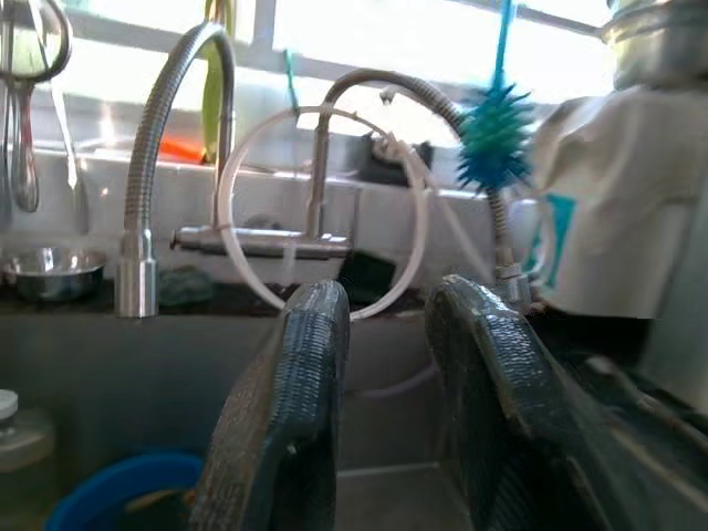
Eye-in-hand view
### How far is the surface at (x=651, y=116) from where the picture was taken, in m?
~0.411 meters

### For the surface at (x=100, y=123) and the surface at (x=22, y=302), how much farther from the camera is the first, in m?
~0.073 meters

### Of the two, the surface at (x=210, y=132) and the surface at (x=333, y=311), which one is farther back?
the surface at (x=210, y=132)

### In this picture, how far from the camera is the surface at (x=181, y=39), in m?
~0.305 meters

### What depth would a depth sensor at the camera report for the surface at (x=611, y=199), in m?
~0.421 meters

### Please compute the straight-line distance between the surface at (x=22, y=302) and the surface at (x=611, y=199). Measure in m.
~0.555 meters

